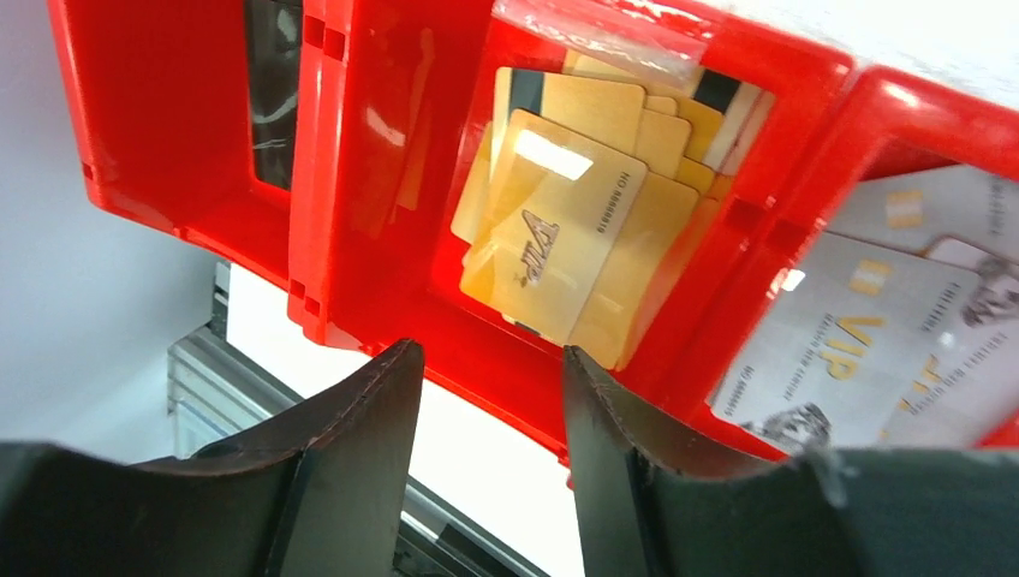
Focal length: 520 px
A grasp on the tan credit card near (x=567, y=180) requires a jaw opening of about 2.1 in.
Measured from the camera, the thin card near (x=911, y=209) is 6.1 in away.
